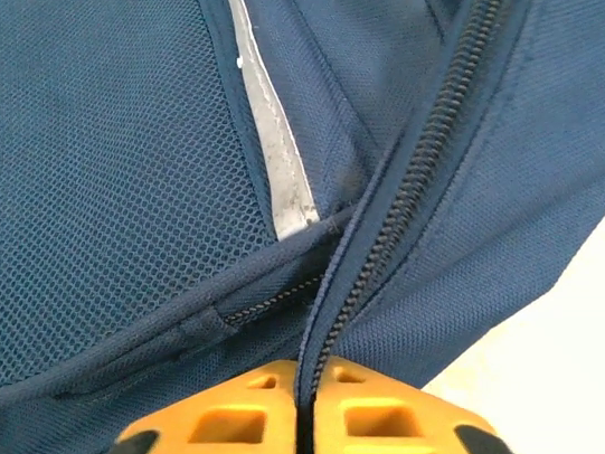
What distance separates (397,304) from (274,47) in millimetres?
81

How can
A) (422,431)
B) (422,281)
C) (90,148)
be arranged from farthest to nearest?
(90,148)
(422,281)
(422,431)

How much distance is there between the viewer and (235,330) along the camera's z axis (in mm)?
111

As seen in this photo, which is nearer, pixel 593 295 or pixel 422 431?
pixel 422 431

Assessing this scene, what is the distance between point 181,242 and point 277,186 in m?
0.03

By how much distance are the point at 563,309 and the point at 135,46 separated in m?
0.19

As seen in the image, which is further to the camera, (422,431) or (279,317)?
(279,317)

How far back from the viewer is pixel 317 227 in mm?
103

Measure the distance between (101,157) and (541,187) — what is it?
123 millimetres

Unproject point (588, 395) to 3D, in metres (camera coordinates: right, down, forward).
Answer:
(0.105, 0.062, 0.161)

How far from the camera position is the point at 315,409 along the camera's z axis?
70 millimetres

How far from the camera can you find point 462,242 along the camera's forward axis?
96 millimetres

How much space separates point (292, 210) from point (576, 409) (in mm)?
136

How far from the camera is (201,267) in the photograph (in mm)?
107

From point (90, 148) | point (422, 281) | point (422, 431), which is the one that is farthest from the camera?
point (90, 148)

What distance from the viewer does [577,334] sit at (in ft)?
0.55

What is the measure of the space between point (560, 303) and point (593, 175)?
7.6cm

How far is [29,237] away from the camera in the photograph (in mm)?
125

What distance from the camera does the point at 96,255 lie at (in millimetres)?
117

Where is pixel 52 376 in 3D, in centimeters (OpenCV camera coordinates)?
(-6.0, 3.6, 10.4)

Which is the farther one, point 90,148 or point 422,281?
point 90,148

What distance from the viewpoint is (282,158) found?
0.11m

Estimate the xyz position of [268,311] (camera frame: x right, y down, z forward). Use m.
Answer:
(-0.009, 0.022, 0.114)
